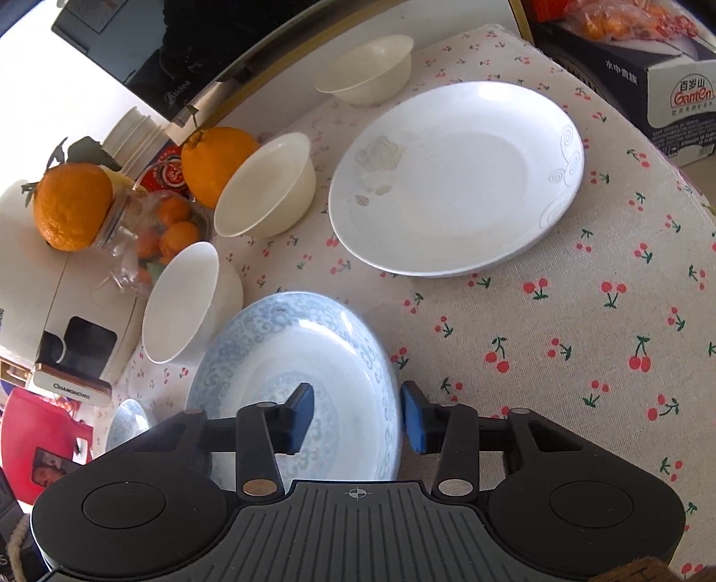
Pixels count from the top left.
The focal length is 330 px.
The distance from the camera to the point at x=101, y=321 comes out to 334 millimetres.
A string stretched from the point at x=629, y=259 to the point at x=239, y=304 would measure 270 millimetres.
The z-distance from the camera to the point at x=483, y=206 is 194 millimetres.
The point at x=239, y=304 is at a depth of 258 millimetres.
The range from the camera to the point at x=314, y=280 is 246 millimetres.
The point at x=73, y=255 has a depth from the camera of 300 millimetres.
